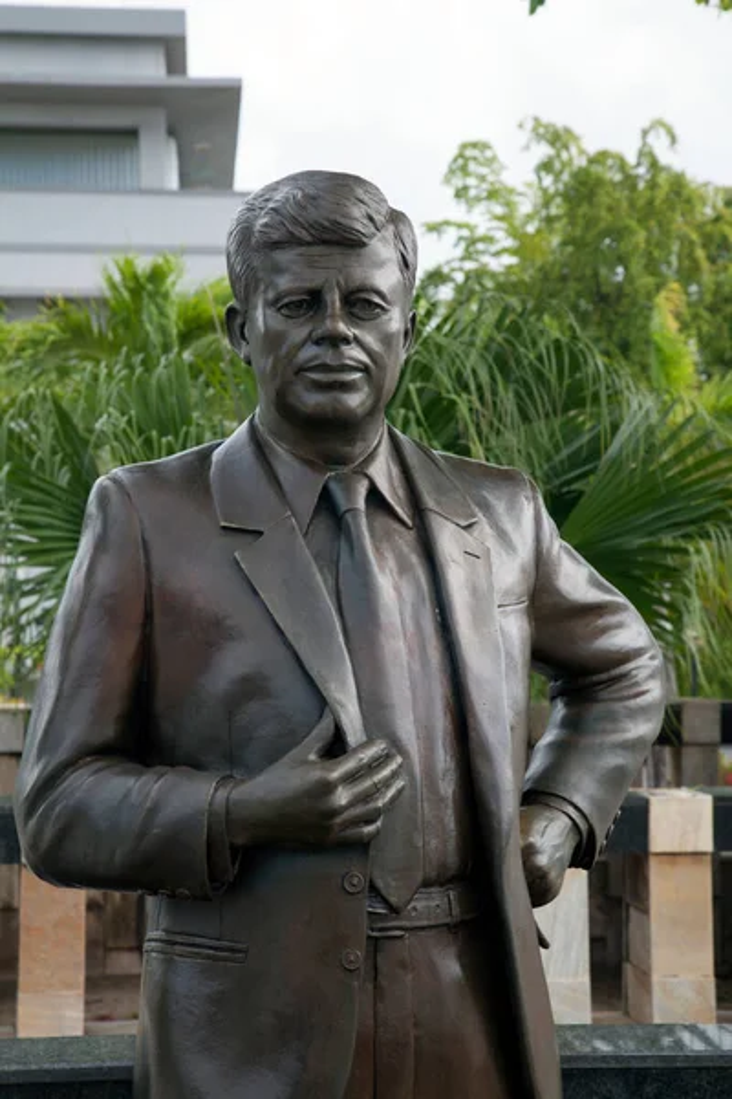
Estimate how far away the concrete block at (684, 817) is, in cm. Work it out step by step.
Edges: (648, 821), (713, 821)
Physical size ≈ 24.0 cm
Apparent size = 713 - 648 = 65 px
Focal length ≈ 1560 px
Depth = focal length · physical size / apparent size = 1560 · 24.0 / 65 = 576.0 cm
